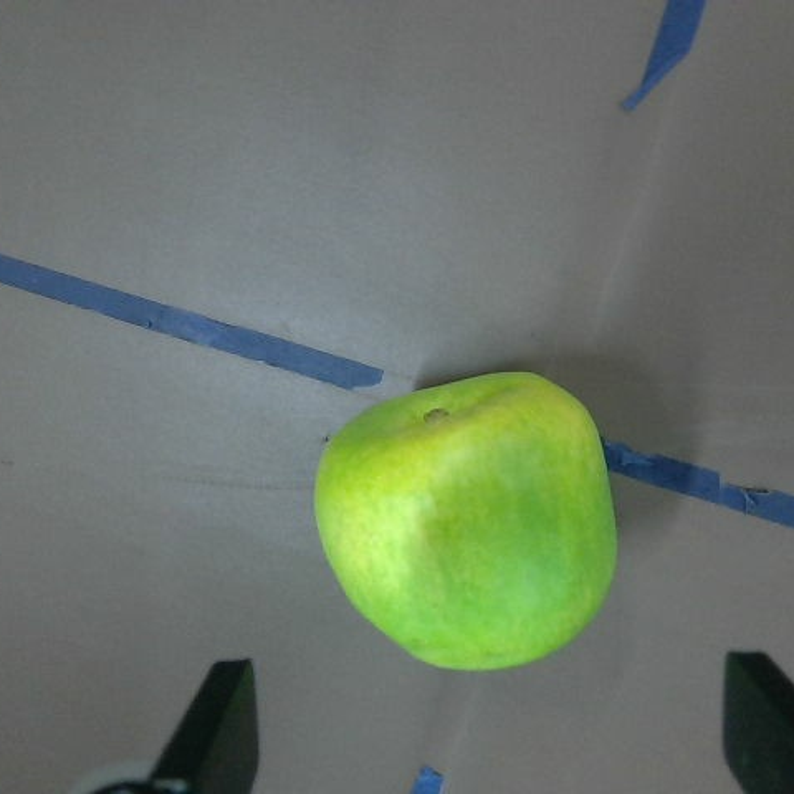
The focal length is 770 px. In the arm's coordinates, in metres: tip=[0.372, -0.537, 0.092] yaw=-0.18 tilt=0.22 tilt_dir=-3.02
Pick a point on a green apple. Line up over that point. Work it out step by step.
Green apple: at (467, 525)
Spot straight below the gripper: (500, 617)
Offset right in the picture ~ -0.007 m
Offset up in the picture ~ 0.023 m
Picture right, in the arm's axes = (cos(yaw), sin(yaw)) = (cos(-0.18), sin(-0.18)) = (0.984, -0.179)
Picture up, in the arm's axes = (-sin(yaw), cos(yaw)) = (0.179, 0.984)
Move = offset right * picture right + offset up * picture up = -0.007 * (0.984, -0.179) + 0.023 * (0.179, 0.984) = (-0.003, 0.024) m
Target = tip + move = (0.372, -0.537) + (-0.003, 0.024) = (0.369, -0.513) m
Length of the move = sqrt((-0.003)**2 + 0.024**2) = 0.024 m
Lined up before moving (within 0.02 m)? 0.024 >= 0.02, so no
